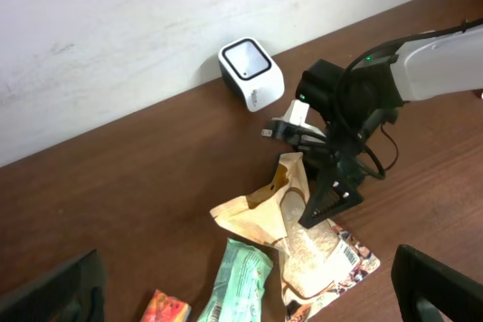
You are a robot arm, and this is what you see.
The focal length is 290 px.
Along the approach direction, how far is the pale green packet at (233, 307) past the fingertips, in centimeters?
16.5 cm
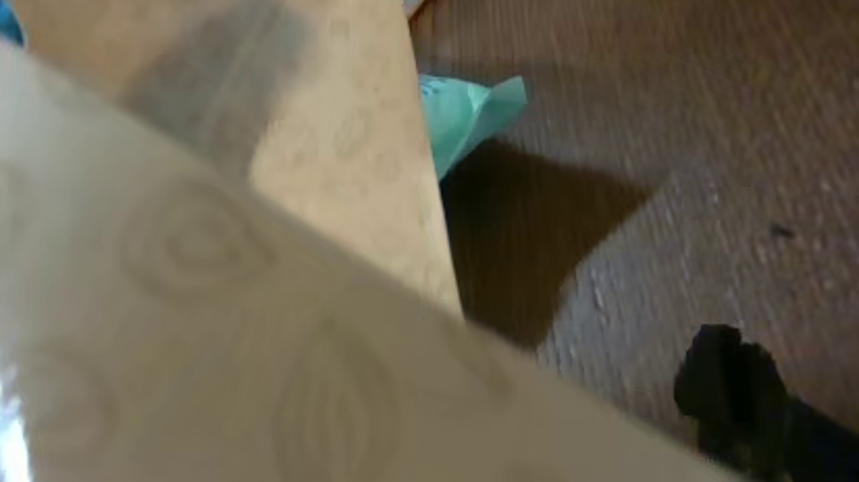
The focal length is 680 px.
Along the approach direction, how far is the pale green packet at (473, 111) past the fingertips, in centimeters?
7.6 cm
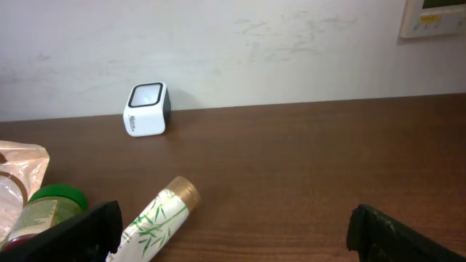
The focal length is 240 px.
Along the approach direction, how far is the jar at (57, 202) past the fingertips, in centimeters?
14.5 cm
